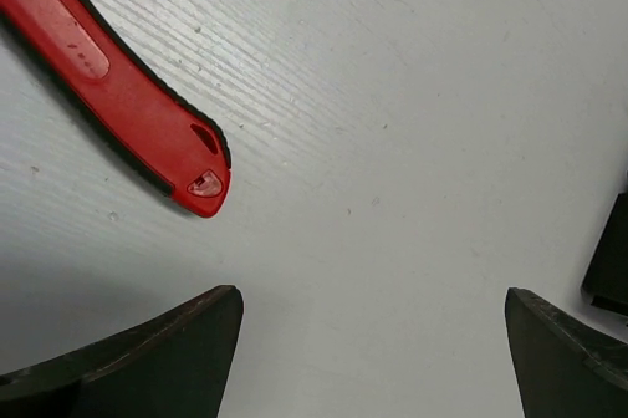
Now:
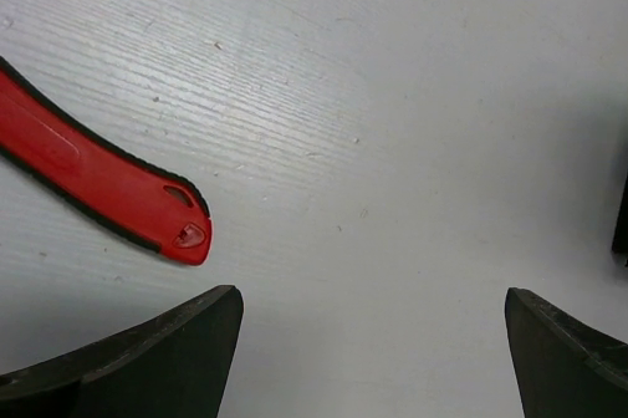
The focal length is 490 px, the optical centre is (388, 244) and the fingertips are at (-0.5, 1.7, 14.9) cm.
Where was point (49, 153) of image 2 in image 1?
[76, 56]
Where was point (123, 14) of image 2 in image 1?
out of view
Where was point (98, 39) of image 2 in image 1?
out of view
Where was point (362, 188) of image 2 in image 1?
[379, 175]
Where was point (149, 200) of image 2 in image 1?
[172, 136]
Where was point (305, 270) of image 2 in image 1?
[307, 247]
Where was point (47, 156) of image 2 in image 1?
[73, 58]
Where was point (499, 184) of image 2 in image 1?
[500, 201]
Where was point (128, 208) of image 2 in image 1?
[149, 139]
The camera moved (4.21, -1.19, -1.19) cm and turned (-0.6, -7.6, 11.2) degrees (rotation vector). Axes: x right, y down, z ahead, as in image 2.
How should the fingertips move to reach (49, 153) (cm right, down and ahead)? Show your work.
Same point in image 1: (76, 56)
Lens distortion: small
Without the rotation = (76, 56) rotated by (0.6, 7.6, -11.2) degrees = (132, 118)
Disparity in x = 132 − 49 = 83 px
Pixels from centre = 132 − 388 = -256 px
Depth = (focal length × move right − pixels from centre × move ahead) / disparity = (490 × 4.21 − (-256) × (-1.19)) / 83 = (2062.9 − 304.64) / 83 = 1758.26 / 83 = 21.2 cm
Right of the camera ≈ -14.9 cm
Down from the camera ≈ -4.0 cm
Offset = (right, down, depth) − fingertips = (-14.9, -4.0, 21.2) − (-0.5, 1.7, 14.9) = (-14.4, -5.7, 6.3) cm
Is that point where the fingertips would close? no
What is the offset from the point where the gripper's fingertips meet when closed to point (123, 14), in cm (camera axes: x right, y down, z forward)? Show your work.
Same point in image 1: out of view, so can't triangulate
Depth by eye ≈ 23.4 cm
Right of the camera ≈ -12.8 cm
Down from the camera ≈ -11.2 cm
Offset = (right, down, depth) − fingertips = (-12.8, -11.2, 23.4) − (-0.5, 1.7, 14.9) = (-12.3, -12.9, 8.5) cm
Is that point where the fingertips would close? no
